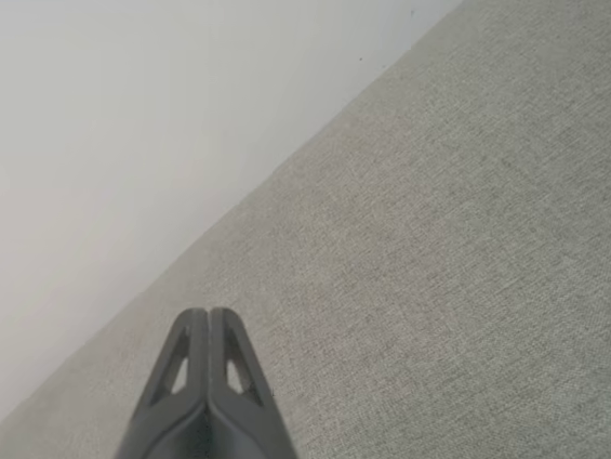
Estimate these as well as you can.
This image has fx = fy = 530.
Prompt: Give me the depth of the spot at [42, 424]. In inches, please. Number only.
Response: 16.9

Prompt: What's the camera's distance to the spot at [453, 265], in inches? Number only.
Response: 9.4

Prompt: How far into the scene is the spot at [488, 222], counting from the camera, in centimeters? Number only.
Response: 24.1

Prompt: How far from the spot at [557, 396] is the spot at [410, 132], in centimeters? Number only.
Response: 17.8

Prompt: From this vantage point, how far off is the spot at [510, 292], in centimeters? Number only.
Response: 21.5

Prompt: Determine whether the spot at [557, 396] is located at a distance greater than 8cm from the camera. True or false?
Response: true

